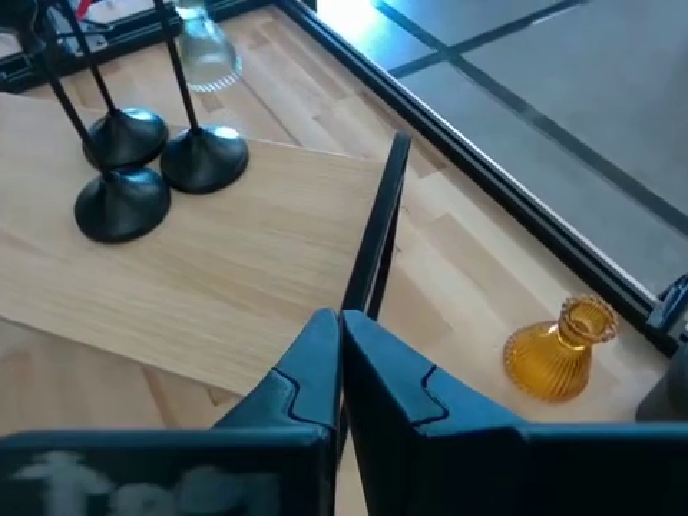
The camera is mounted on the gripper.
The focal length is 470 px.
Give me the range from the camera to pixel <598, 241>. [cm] 154.9 cm
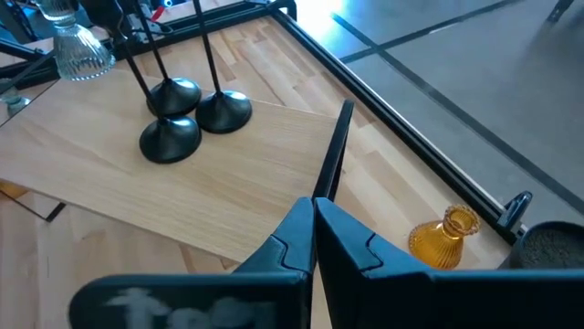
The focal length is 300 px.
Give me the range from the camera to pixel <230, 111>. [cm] 34.6 cm
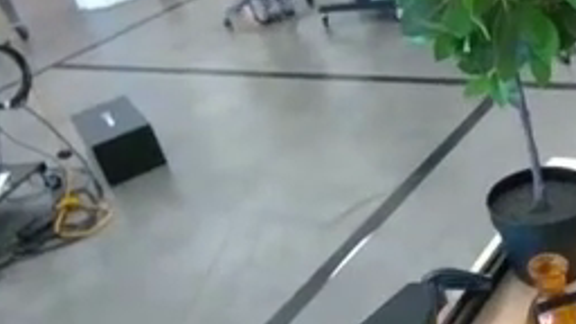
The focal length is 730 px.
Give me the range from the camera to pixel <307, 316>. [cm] 227.1 cm
